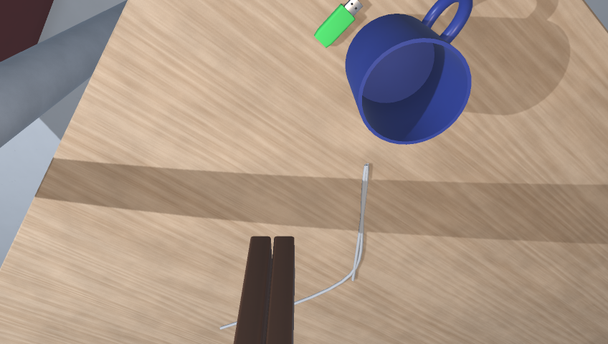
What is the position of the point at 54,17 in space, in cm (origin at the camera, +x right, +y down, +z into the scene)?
(-74.6, -46.2, 110.8)

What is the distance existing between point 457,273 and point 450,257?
38 millimetres

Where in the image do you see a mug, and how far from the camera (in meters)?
[409,74], 0.370 meters

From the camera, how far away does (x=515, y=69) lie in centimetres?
37.4

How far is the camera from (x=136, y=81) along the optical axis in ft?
1.212

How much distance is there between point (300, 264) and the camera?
526mm

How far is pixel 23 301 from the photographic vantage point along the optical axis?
1.818 feet

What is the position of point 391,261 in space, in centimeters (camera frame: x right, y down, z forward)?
(12.5, 12.7, 52.9)

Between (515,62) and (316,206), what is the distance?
26.6 cm

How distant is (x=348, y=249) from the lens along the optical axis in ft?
1.683

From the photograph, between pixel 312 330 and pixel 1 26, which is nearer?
pixel 312 330

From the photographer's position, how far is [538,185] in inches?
18.09

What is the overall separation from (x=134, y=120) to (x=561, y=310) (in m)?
0.699

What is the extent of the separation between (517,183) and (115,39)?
1.556 feet

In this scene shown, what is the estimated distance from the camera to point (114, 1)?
108.7cm

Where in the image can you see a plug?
[337,22]

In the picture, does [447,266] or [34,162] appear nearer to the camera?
[447,266]

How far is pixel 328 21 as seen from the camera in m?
0.334

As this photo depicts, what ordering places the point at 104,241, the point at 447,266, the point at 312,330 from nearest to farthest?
the point at 104,241
the point at 447,266
the point at 312,330
